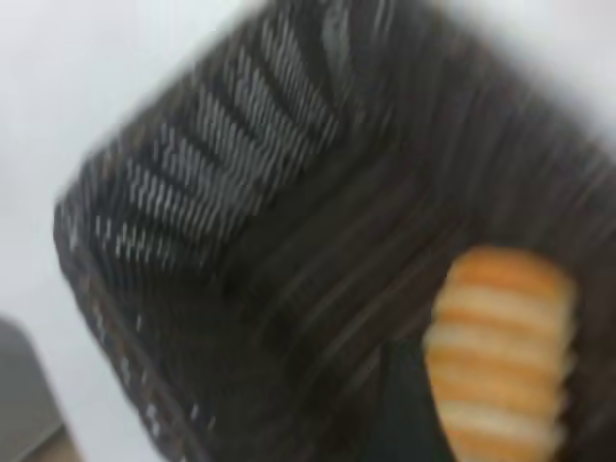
what depth is the surface at x=156, y=341 at
Approximately 264 mm
Need depth of the surface at x=140, y=143 from the camera.
Approximately 275 mm
Estimate the real-world distance between the surface at x=156, y=341 and the surface at x=140, y=143.
Approximately 92 mm
